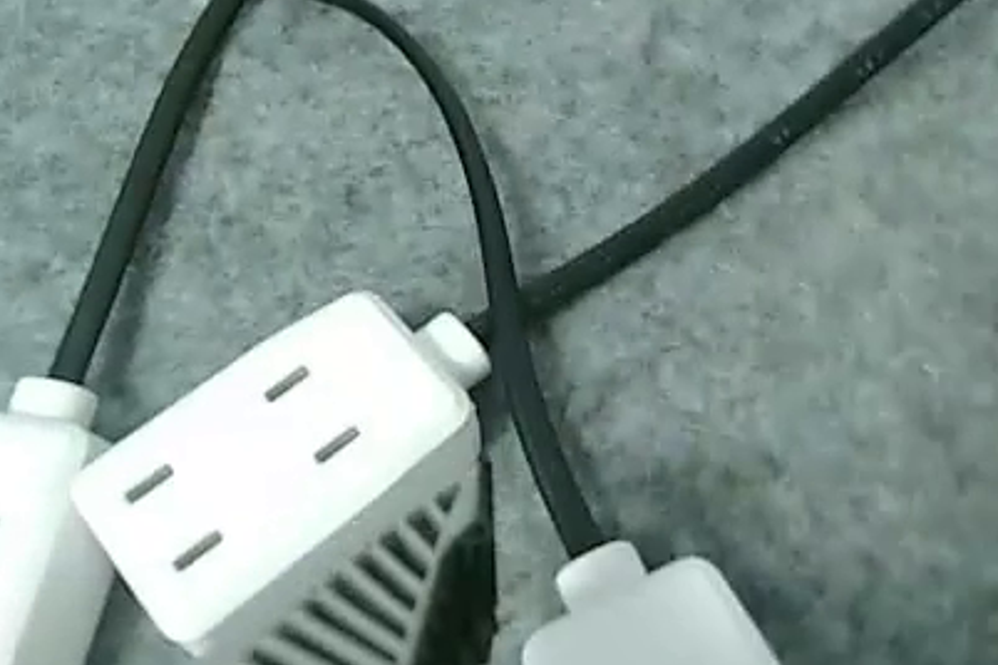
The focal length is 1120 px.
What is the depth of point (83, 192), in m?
0.19
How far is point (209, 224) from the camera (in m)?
0.19
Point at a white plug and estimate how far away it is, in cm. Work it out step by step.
Position in the image: (331, 428)
Edges: (118, 570), (472, 341)
Apparent size = sqrt((472 - 118)^2 + (570 - 341)^2) = 422 px
Real size: about 5.6 cm
Depth = focal length * real size / apparent size = 1120 * 5.6 / 422 = 14.9 cm
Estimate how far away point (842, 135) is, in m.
0.19
